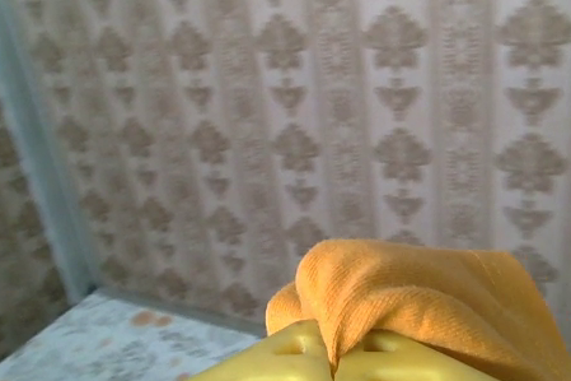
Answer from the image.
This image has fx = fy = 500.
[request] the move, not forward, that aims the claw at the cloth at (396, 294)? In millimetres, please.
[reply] 11 millimeters to the right / 15 millimeters up
